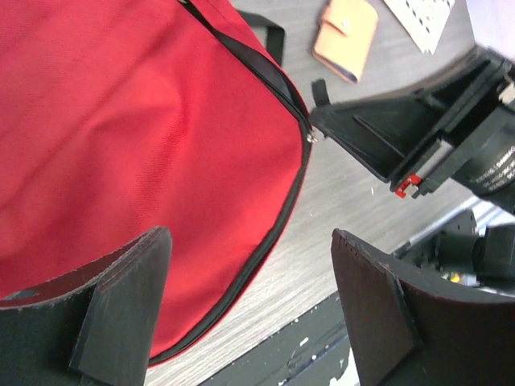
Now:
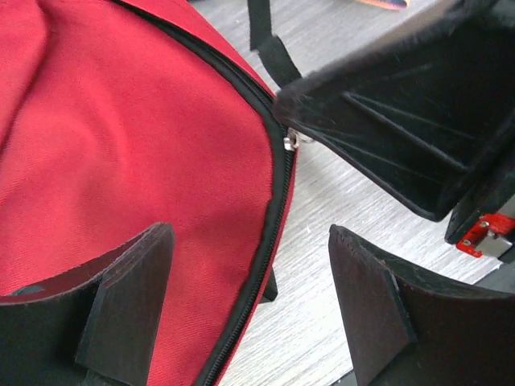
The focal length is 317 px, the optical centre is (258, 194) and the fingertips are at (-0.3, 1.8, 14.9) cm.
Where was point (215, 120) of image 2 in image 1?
[266, 117]
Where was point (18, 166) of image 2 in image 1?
[123, 104]
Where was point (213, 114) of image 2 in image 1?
[266, 114]
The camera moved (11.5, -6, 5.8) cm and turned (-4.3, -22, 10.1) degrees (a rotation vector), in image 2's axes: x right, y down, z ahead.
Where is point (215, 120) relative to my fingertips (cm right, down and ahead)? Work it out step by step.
Same point in image 1: (266, 117)
Lens distortion: small
Corrected for the turn = (266, 117) rotated by (4.3, 22, -10.1) degrees = (378, 72)
Disparity in x = 378 - 215 = 163 px
Pixels from centre = 378 - 258 = 120 px
Depth = (focal length × move right - pixels from centre × move ahead) / disparity = (317 × 11.5 - 120 × 5.8) / 163 = (3645.5 - 696) / 163 = 2949.5 / 163 = 18.1 cm
Right of the camera = (x - centre x) × depth / focal length = (215 - 258) × 18.1 / 317 = -2.5 cm
Down from the camera = (y - centre y) × depth / focal length = (120 - 194) × 18.1 / 317 = -4.2 cm
Offset = (right, down, depth) - fingertips = (-2.5, -4.2, 18.1) - (-0.3, 1.8, 14.9) = (-2.2, -6.0, 3.2) cm
Between the fingers? no
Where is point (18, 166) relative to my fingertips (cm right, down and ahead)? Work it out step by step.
Same point in image 1: (123, 104)
Lens distortion: small
Corrected for the turn = (123, 104) rotated by (4.3, 22, -10.1) degrees = (236, 100)
Disparity in x = 236 - 18 = 218 px
Pixels from centre = 236 - 258 = -22 px
Depth = (focal length × move right - pixels from centre × move ahead) / disparity = (317 × 11.5 - (-22) × 5.8) / 218 = (3645.5 - (-127.6)) / 218 = 3773.1 / 218 = 17.3 cm
Right of the camera ≈ -13.3 cm
Down from the camera ≈ -1.6 cm
Offset = (right, down, depth) - fingertips = (-13.3, -1.6, 17.3) - (-0.3, 1.8, 14.9) = (-13.0, -3.4, 2.4) cm
Between the fingers? no
